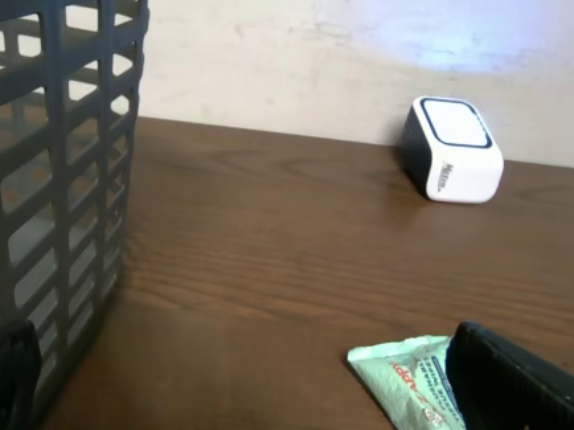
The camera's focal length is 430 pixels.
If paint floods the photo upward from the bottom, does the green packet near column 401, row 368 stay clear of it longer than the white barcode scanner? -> No
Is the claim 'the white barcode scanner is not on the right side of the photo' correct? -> No
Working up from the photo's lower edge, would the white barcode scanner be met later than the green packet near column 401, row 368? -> Yes
